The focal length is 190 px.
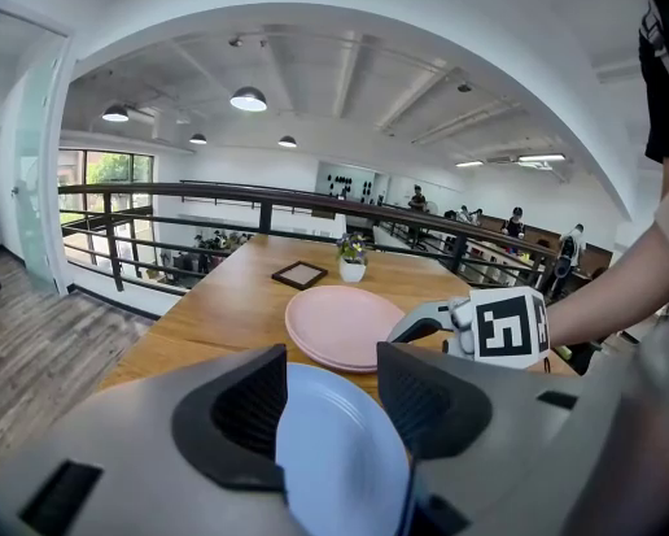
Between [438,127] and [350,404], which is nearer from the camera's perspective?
[350,404]

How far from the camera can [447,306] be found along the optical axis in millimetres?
221

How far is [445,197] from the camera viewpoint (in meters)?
5.990

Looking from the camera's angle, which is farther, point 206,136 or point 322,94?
point 206,136

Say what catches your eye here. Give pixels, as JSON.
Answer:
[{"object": "plate", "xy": [337, 466]}]

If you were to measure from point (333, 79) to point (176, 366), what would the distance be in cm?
512.7

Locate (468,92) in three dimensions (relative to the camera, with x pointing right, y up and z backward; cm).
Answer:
(256.4, 324.3, -241.8)

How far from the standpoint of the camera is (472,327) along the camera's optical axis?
0.561 ft

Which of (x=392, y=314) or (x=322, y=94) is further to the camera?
(x=322, y=94)

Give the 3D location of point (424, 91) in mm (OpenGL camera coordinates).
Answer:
(1780, 3395, -2746)

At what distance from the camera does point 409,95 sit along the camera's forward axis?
312.1 cm

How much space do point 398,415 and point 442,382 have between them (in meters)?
0.039

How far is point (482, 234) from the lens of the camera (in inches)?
44.28

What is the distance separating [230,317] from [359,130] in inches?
251.12

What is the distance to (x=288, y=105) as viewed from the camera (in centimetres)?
418.8

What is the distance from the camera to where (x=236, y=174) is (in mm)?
5433

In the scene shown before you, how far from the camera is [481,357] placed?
155 mm

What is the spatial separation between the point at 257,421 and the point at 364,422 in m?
0.207
